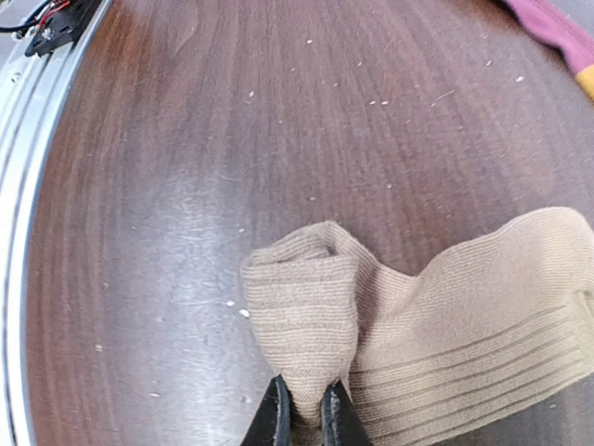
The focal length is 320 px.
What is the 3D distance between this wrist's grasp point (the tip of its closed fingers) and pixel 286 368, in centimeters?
1.3

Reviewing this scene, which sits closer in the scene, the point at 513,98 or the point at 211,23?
the point at 513,98

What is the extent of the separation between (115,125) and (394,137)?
5.72 inches

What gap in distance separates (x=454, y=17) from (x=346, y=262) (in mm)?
183

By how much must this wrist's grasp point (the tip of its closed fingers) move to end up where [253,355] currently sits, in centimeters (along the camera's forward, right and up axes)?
(1.4, -1.9, 0.6)

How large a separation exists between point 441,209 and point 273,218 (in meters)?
0.068

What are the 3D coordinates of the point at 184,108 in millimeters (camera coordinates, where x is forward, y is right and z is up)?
(146, -60, 57)

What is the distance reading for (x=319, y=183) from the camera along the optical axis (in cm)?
12.7

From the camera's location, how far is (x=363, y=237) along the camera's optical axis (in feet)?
0.386

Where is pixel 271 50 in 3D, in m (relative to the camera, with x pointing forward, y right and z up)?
(0.156, -0.017, 0.094)

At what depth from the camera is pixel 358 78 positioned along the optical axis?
145 millimetres

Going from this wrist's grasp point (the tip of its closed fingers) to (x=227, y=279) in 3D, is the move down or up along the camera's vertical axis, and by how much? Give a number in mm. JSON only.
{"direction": "up", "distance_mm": 33}

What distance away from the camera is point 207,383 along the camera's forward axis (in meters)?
0.103

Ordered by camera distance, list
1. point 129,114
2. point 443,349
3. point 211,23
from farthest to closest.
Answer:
1. point 211,23
2. point 129,114
3. point 443,349

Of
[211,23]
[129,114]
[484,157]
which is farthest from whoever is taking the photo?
[211,23]

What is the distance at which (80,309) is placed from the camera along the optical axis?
115mm

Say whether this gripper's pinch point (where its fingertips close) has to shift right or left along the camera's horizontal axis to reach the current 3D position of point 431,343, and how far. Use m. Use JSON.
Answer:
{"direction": "right", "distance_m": 0.044}

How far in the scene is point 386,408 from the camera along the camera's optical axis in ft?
0.305

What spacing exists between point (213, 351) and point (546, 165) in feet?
0.568

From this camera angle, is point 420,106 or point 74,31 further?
point 74,31

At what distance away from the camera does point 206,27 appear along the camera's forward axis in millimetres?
170

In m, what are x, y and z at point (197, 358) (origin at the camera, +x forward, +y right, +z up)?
(0.106, -0.039, -0.051)

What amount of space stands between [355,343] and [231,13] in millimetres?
202

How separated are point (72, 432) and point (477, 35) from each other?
1.022ft

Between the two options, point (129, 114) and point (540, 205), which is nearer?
point (540, 205)

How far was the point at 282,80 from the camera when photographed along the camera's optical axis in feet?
0.483

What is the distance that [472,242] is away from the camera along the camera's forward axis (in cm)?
11.1
